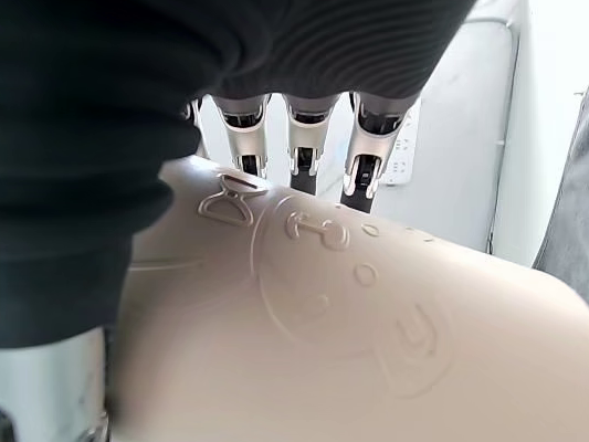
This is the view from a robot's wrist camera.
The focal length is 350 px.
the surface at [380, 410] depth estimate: 77 mm
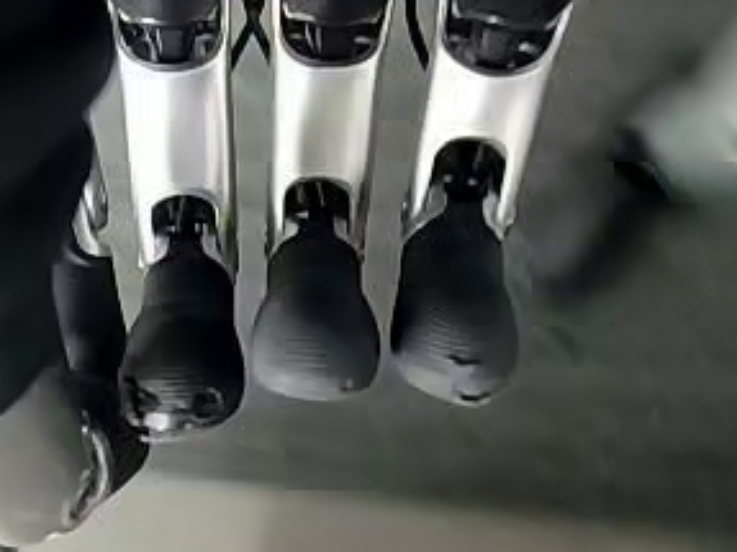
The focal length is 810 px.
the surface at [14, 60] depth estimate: 60 mm
